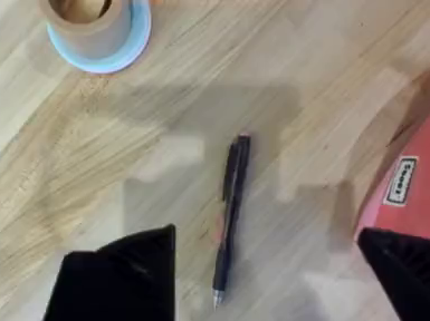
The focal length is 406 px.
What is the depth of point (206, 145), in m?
0.333
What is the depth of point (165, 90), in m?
0.331
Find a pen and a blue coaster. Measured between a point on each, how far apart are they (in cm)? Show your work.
Pen: pixel (230, 221), depth ≈ 33.0 cm
Blue coaster: pixel (115, 60), depth ≈ 31.8 cm
Gap across the image ≈ 15.6 cm
Depth gap = 33.0 − 31.8 = 1.2 cm
Distance = √(gap across the image² + depth gap²) = √(15.6² + 1.2²) = 15.6 cm
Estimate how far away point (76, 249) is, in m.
0.348
